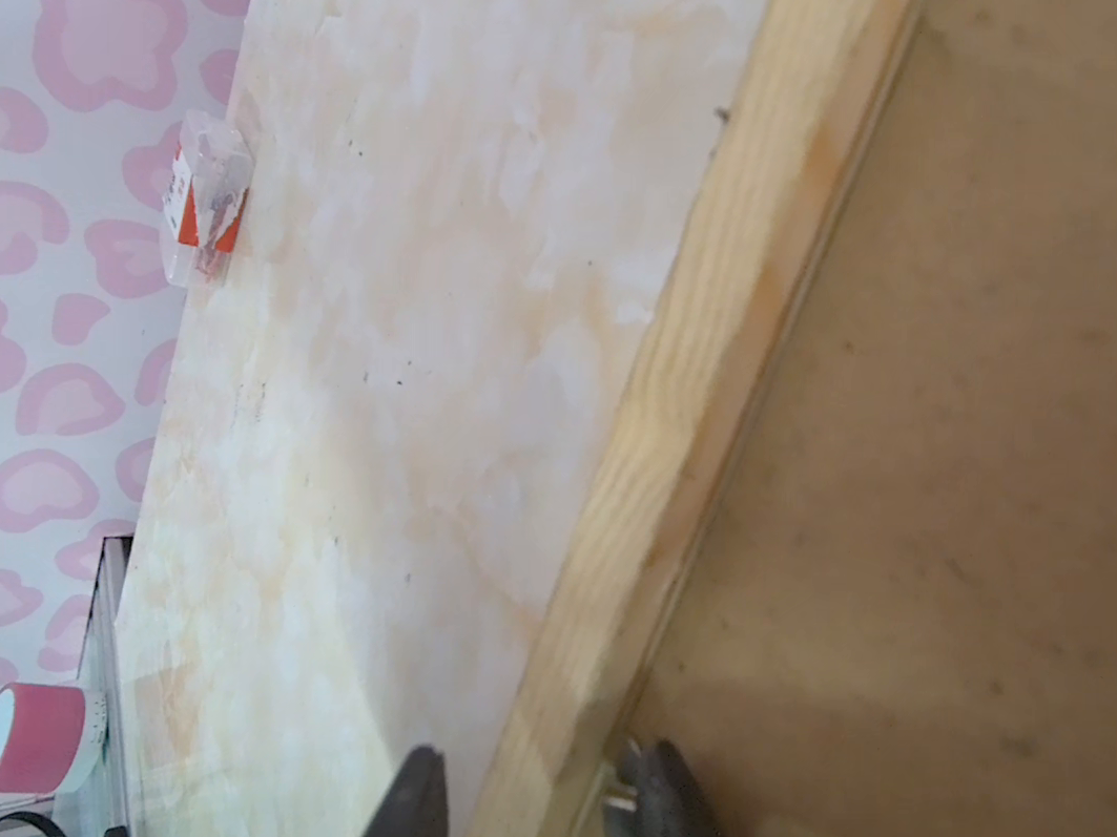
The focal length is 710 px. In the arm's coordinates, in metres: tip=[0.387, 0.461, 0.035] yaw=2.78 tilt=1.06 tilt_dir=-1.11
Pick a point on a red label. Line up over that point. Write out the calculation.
Red label: at (190, 230)
Where the gripper would land: (588, 769)
Offset right in the image ≈ -0.268 m
Offset up in the image ≈ 0.156 m
Image right, in the arm's axes = (cos(yaw), sin(yaw)) = (cos(2.78), sin(2.78)) = (-0.935, 0.354)
Image up, in the arm's axes = (-sin(yaw), cos(yaw)) = (-0.354, -0.935)
Move = offset right * image right + offset up * image up = -0.268 * (-0.935, 0.354) + 0.156 * (-0.354, -0.935) = (0.195, -0.241) m
Target = tip + move = (0.387, 0.461) + (0.195, -0.241) = (0.582, 0.220) m
Distance to move = sqrt(0.195^2 + (-0.241)^2) = 0.310 m
Lined up to begin with (within 0.02 m)? 0.310 >= 0.02, so no
